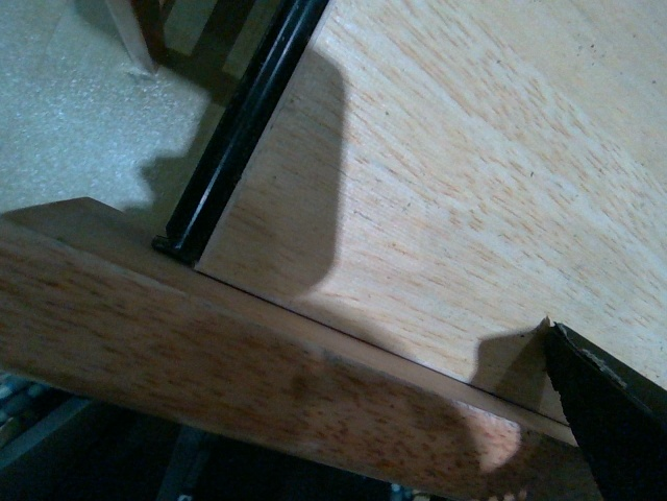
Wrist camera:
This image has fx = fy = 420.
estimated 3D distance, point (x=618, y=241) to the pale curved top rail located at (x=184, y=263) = No pale curved top rail in view
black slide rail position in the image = (x=245, y=116)
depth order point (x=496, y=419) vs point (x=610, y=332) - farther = Point (x=610, y=332)
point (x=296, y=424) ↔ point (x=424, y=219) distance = 4.8 centimeters
